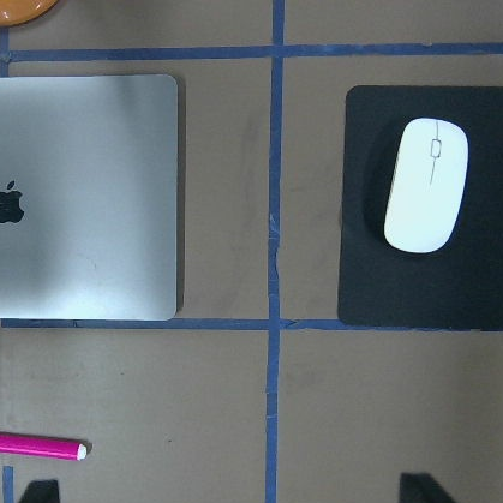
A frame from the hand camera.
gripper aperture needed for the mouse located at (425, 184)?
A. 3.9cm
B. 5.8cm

B

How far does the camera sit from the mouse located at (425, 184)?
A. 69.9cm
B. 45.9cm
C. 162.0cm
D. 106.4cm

B

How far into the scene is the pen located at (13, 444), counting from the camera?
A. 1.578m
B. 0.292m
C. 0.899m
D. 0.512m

D

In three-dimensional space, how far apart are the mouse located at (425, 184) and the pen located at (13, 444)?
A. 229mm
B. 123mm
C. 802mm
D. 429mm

D

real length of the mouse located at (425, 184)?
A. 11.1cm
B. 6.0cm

A

